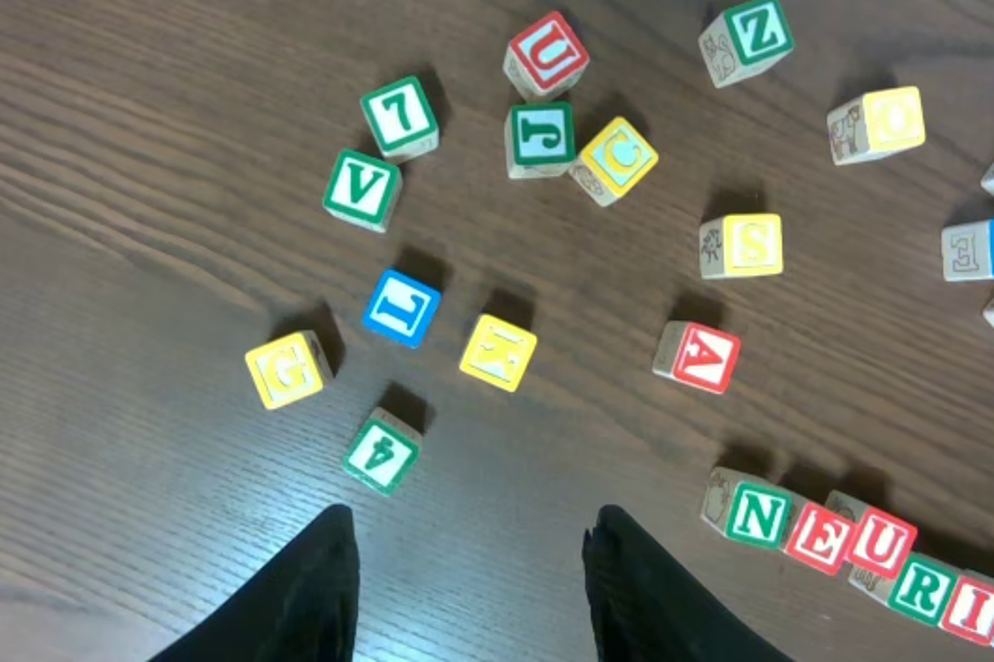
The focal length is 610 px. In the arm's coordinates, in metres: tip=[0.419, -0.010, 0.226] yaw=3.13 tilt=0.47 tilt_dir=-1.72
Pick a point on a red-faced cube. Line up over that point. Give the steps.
Red-faced cube: pixel (544, 55)
Where the gripper would land: (436, 389)
Gap right in the image ≈ 0.050 m
Gap up in the image ≈ 0.167 m
Image right, in the arm's axes = (cos(yaw), sin(yaw)) = (cos(3.13), sin(3.13)) = (-1.000, 0.012)
Image up, in the arm's axes = (-sin(yaw), cos(yaw)) = (-0.012, -1.000)
Move = gap right · image right + gap up · image up = 0.050 · (-1.000, 0.012) + 0.167 · (-0.012, -1.000) = (-0.052, -0.166) m
Goal = tip + move = (0.419, -0.010) + (-0.052, -0.166) = (0.367, -0.176) m
Distance to move = √((-0.052)² + (-0.166)²) = 0.174 m
Already lined up (within 0.02 m)? 0.174 ≥ 0.02, so no
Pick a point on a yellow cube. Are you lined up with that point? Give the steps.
Yellow cube: pixel (503, 344)
Where the gripper would land: (436, 389)
Gap right in the image ≈ 0.032 m
Gap up in the image ≈ 0.025 m
Image right, in the arm's axes = (cos(yaw), sin(yaw)) = (cos(3.13), sin(3.13)) = (-1.000, 0.012)
Image up, in the arm's axes = (-sin(yaw), cos(yaw)) = (-0.012, -1.000)
Move = gap right · image right + gap up · image up = 0.032 · (-1.000, 0.012) + 0.025 · (-0.012, -1.000) = (-0.032, -0.025) m
Goal = tip + move = (0.419, -0.010) + (-0.032, -0.025) = (0.387, -0.035) m
Distance to move = √((-0.032)² + (-0.025)²) = 0.041 m
Lined up (within 0.02 m)? 0.041 ≥ 0.02, so no
